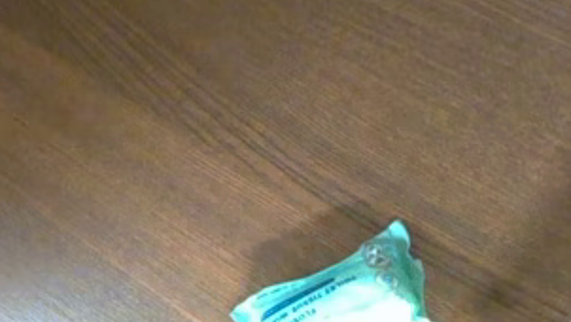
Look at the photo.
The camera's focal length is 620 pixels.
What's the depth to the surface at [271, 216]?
16.1 inches.

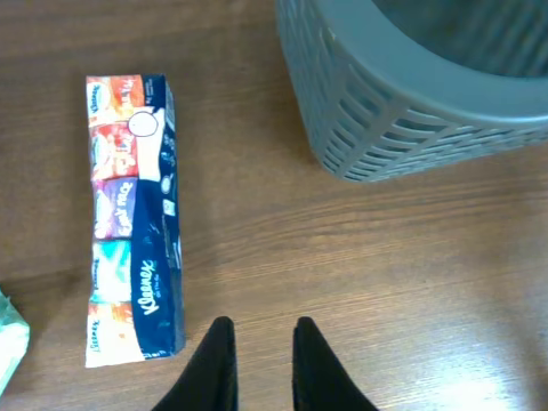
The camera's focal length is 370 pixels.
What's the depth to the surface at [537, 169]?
16.2 inches.

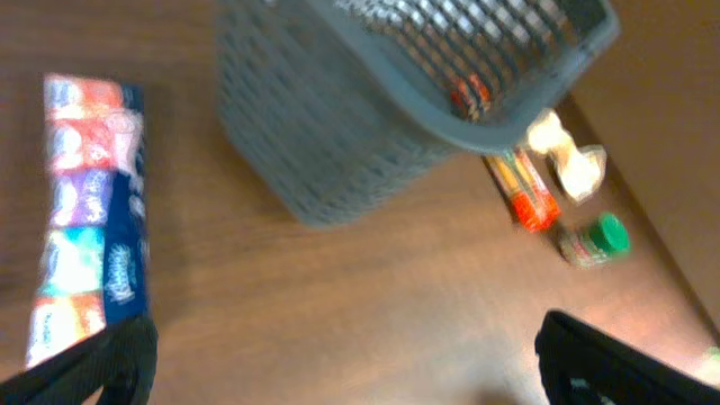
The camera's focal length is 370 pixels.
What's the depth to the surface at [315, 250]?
17.5 inches.

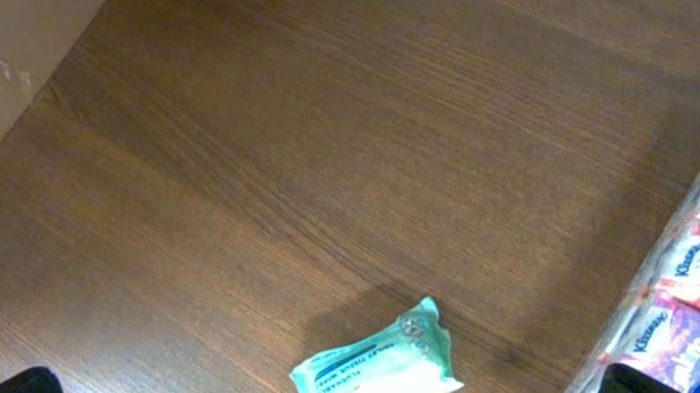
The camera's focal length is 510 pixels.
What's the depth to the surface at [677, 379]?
11.3 inches.

